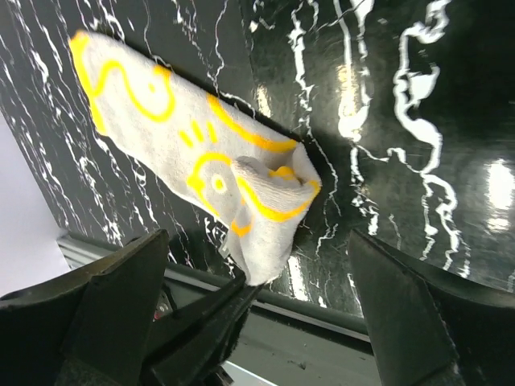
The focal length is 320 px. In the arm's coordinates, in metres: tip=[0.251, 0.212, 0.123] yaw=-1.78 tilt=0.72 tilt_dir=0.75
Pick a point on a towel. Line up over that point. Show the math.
Towel: at (251, 176)
Going straight down, the gripper lands at: (349, 163)
Error right in the image ≈ -0.044 m
Error up in the image ≈ 0.001 m
Image right, in the arm's axes = (cos(yaw), sin(yaw)) = (cos(-1.78), sin(-1.78)) = (-0.208, -0.978)
Image up, in the arm's axes = (-sin(yaw), cos(yaw)) = (0.978, -0.208)
Move = error right × image right + error up × image up = -0.044 × (-0.208, -0.978) + 0.001 × (0.978, -0.208) = (0.010, 0.043) m
New position = tip + move = (0.251, 0.212) + (0.010, 0.043) = (0.261, 0.255) m
Distance to move = √(0.010² + 0.043²) = 0.044 m
Already lined up (within 0.02 m)? 0.044 ≥ 0.02, so no
